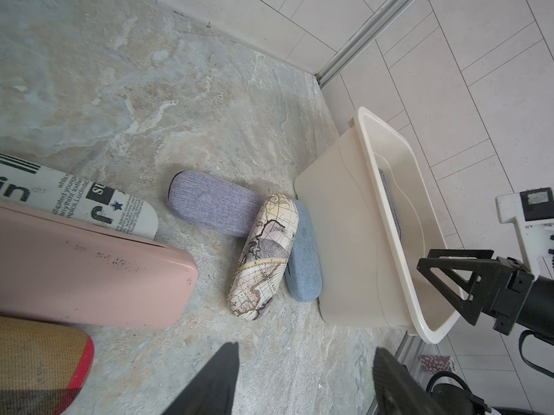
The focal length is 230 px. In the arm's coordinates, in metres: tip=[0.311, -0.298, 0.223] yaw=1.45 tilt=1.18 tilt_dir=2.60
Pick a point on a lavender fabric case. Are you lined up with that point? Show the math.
Lavender fabric case: pixel (211, 205)
Going straight down, the gripper lands at: (159, 358)
Error right in the image ≈ 0.004 m
Error up in the image ≈ 0.151 m
Image right, in the arm's axes = (cos(yaw), sin(yaw)) = (cos(1.45), sin(1.45)) = (0.121, 0.993)
Image up, in the arm's axes = (-sin(yaw), cos(yaw)) = (-0.993, 0.121)
Move = error right × image right + error up × image up = 0.004 × (0.121, 0.993) + 0.151 × (-0.993, 0.121) = (-0.149, 0.022) m
Target = tip + move = (0.311, -0.298) + (-0.149, 0.022) = (0.162, -0.276) m
Distance to move = √((-0.149)² + 0.022²) = 0.151 m
Lined up (within 0.02 m)? 0.151 ≥ 0.02, so no
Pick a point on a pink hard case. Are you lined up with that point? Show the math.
Pink hard case: pixel (82, 269)
Going straight down, the gripper lands at: (159, 358)
Error right in the image ≈ -0.080 m
Error up in the image ≈ 0.053 m
Image right, in the arm's axes = (cos(yaw), sin(yaw)) = (cos(1.45), sin(1.45)) = (0.121, 0.993)
Image up, in the arm's axes = (-sin(yaw), cos(yaw)) = (-0.993, 0.121)
Move = error right × image right + error up × image up = -0.080 × (0.121, 0.993) + 0.053 × (-0.993, 0.121) = (-0.062, -0.073) m
Target = tip + move = (0.311, -0.298) + (-0.062, -0.073) = (0.249, -0.371) m
Distance to move = √((-0.062)² + (-0.073)²) = 0.096 m
Lined up (within 0.02 m)? 0.096 ≥ 0.02, so no
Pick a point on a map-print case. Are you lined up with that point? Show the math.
Map-print case: pixel (262, 259)
Going straight down, the gripper lands at: (159, 358)
Error right in the image ≈ 0.074 m
Error up in the image ≈ 0.101 m
Image right, in the arm's axes = (cos(yaw), sin(yaw)) = (cos(1.45), sin(1.45)) = (0.121, 0.993)
Image up, in the arm's axes = (-sin(yaw), cos(yaw)) = (-0.993, 0.121)
Move = error right × image right + error up × image up = 0.074 × (0.121, 0.993) + 0.101 × (-0.993, 0.121) = (-0.091, 0.086) m
Target = tip + move = (0.311, -0.298) + (-0.091, 0.086) = (0.220, -0.212) m
Distance to move = √((-0.091)² + 0.086²) = 0.125 m
Lined up (within 0.02 m)? 0.125 ≥ 0.02, so no
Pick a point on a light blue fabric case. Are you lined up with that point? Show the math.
Light blue fabric case: pixel (303, 259)
Going straight down, the gripper lands at: (159, 358)
Error right in the image ≈ 0.152 m
Error up in the image ≈ 0.123 m
Image right, in the arm's axes = (cos(yaw), sin(yaw)) = (cos(1.45), sin(1.45)) = (0.121, 0.993)
Image up, in the arm's axes = (-sin(yaw), cos(yaw)) = (-0.993, 0.121)
Move = error right × image right + error up × image up = 0.152 × (0.121, 0.993) + 0.123 × (-0.993, 0.121) = (-0.104, 0.166) m
Target = tip + move = (0.311, -0.298) + (-0.104, 0.166) = (0.207, -0.132) m
Distance to move = √((-0.104)² + 0.166²) = 0.196 m
Lined up (within 0.02 m)? 0.196 ≥ 0.02, so no
